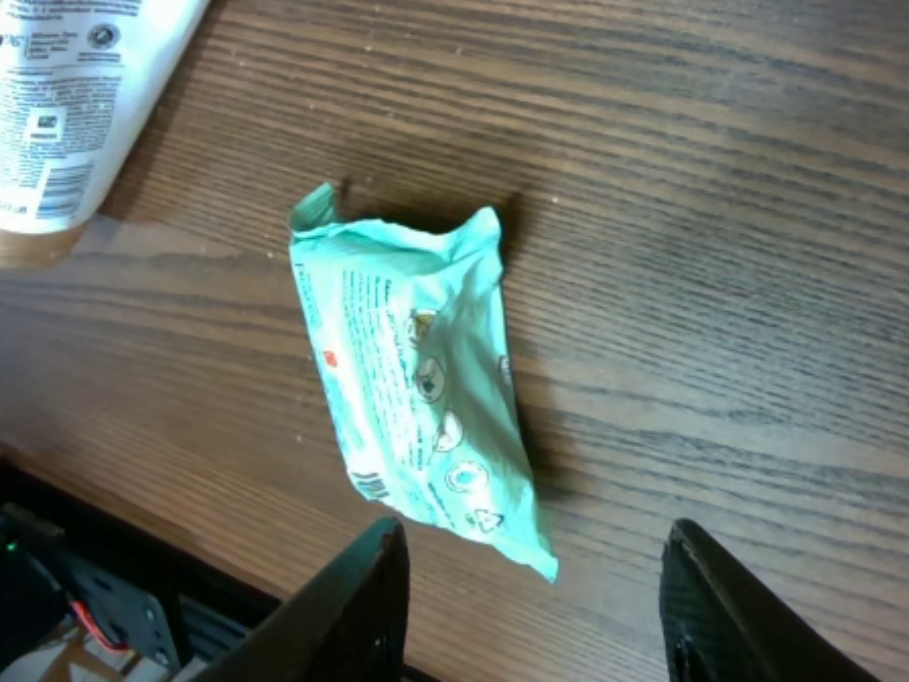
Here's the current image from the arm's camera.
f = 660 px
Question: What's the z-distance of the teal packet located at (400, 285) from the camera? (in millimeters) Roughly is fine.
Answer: ~164 millimetres

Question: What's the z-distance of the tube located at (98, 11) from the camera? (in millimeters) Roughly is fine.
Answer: ~162 millimetres

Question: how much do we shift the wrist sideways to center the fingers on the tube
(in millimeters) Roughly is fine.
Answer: left 109 millimetres

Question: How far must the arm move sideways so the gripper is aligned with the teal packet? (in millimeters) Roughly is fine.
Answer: left 33 millimetres

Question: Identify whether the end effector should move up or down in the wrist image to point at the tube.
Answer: up

